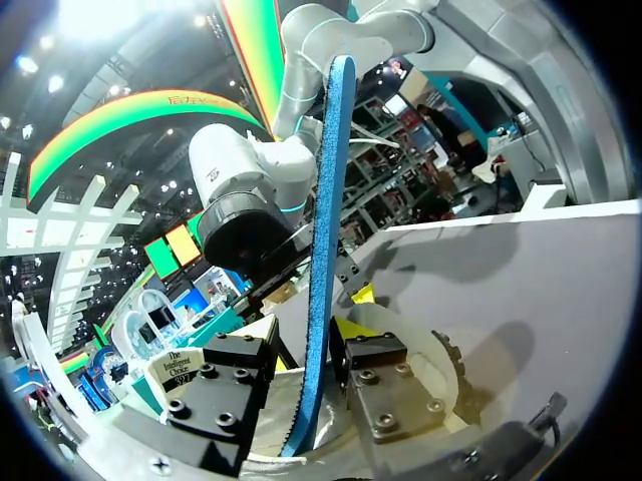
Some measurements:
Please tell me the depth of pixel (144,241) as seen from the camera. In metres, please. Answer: About 5.44 m from the camera.
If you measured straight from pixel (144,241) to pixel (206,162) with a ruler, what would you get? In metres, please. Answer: About 7.56 m apart.
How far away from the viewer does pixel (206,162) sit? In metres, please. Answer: I'd say 0.24 m.
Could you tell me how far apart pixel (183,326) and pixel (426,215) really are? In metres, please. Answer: The distance is about 5.51 m.
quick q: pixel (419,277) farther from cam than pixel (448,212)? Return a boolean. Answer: false
